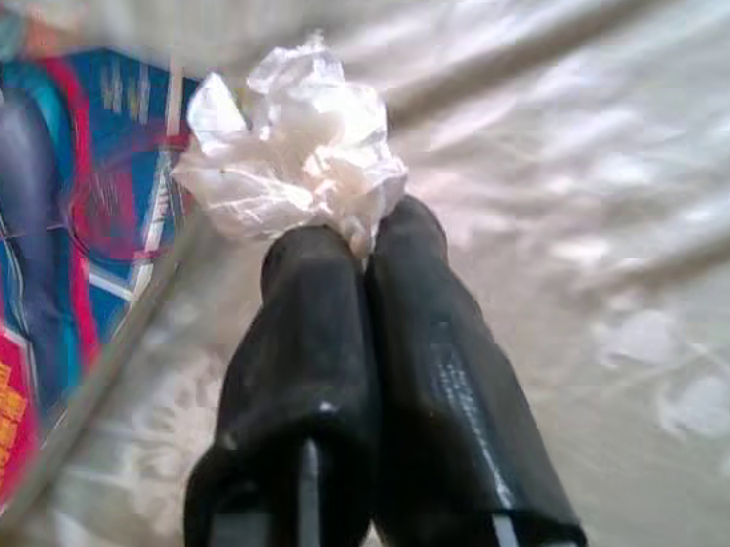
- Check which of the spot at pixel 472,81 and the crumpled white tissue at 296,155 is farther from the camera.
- That would be the spot at pixel 472,81.
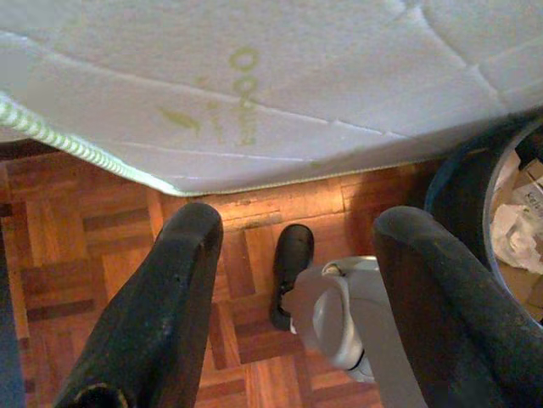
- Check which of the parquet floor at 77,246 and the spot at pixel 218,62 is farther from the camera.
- That would be the parquet floor at 77,246.
